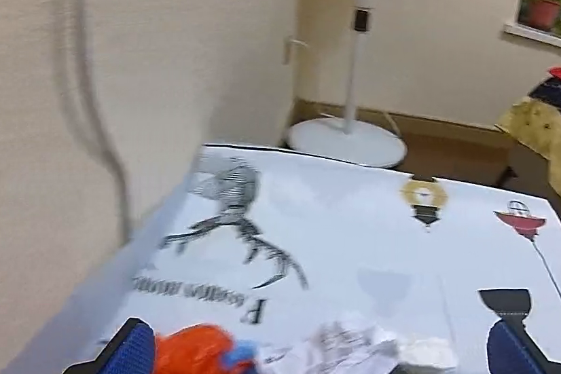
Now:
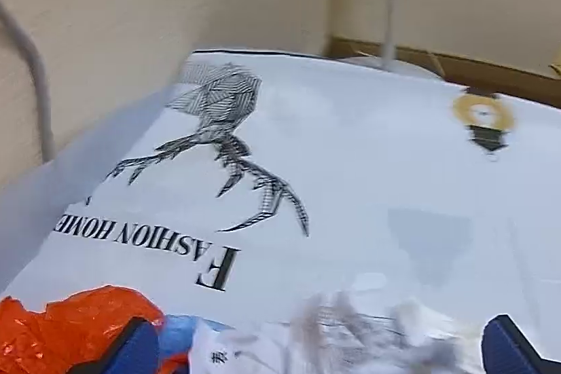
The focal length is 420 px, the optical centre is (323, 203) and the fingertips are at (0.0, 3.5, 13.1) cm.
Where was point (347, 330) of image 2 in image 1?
[342, 339]
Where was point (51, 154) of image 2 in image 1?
[131, 235]
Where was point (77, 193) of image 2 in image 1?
[142, 261]
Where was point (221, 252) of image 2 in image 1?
[255, 301]
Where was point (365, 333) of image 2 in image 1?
[350, 340]
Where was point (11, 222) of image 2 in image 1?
[110, 283]
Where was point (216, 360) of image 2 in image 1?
[268, 362]
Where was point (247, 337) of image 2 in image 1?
[285, 348]
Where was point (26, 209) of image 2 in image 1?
[119, 274]
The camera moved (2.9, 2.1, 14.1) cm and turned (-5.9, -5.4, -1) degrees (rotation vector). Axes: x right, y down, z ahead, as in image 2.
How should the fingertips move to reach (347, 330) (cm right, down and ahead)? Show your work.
In image 1: (342, 339)
Lens distortion: too large to triangulate
Estimated depth: about 13.9 cm
Right of the camera: about 0.8 cm
Down from the camera: about 4.4 cm
From the fingertips = (right, down, depth) - fingertips = (0.8, 4.4, 13.9) - (0.0, 3.5, 13.1) = (0.8, 0.9, 0.8) cm
Is that point where the fingertips would close? maybe
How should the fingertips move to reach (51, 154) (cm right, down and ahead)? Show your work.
In image 1: (131, 235)
Lens distortion: too large to triangulate
Estimated depth: about 22.2 cm
Right of the camera: about -17.2 cm
Down from the camera: about -3.1 cm
From the fingertips = (right, down, depth) - fingertips = (-17.2, -3.1, 22.2) - (0.0, 3.5, 13.1) = (-17.2, -6.6, 9.1) cm
Is that point where the fingertips would close? no
